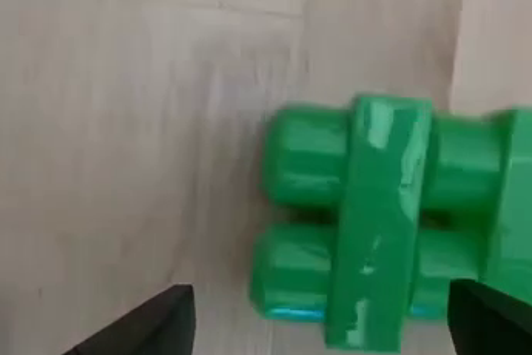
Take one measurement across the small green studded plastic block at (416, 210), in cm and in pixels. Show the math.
Real size ≈ 5.4 cm
Edge pixels: (408, 315), (426, 101)
Size in the image = sqrt((426 - 408)^2 + (315 - 101)^2) = 215 px
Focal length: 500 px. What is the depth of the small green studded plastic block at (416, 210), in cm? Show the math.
Distance from the camera = focal length * real size / size in the image = 500 * 5.4 / 215 = 12.6 cm
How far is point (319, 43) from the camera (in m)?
0.15
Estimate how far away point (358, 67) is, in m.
0.15
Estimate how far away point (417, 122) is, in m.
0.12
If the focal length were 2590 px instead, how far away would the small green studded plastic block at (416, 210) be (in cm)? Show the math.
Distance from the camera = focal length * real size / size in the image = 2590 * 5.4 / 215 = 65.1 cm
